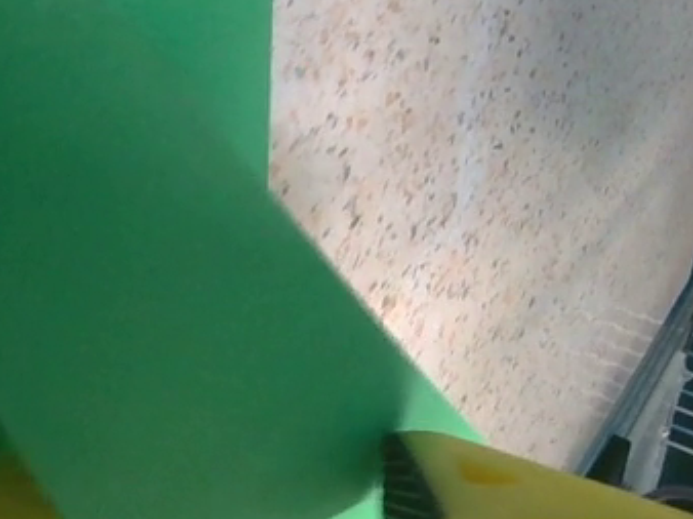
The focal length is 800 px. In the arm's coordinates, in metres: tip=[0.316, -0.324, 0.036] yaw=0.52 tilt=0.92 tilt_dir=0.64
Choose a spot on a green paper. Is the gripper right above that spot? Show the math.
Green paper: at (169, 351)
Going straight down, the gripper lands at: (254, 468)
Gap right in the image ≈ -0.012 m
Gap up in the image ≈ 0.023 m
Image right, in the arm's axes = (cos(yaw), sin(yaw)) = (cos(0.52), sin(0.52)) = (0.868, 0.497)
Image up, in the arm's axes = (-sin(yaw), cos(yaw)) = (-0.497, 0.868)
Move = gap right * image right + gap up * image up = -0.012 * (0.868, 0.497) + 0.023 * (-0.497, 0.868) = (-0.022, 0.014) m
Target = tip + move = (0.316, -0.324) + (-0.022, 0.014) = (0.294, -0.310) m
Distance to move = sqrt((-0.022)^2 + 0.014^2) = 0.026 m
Lined up (within 0.02 m)? 0.026 >= 0.02, so no
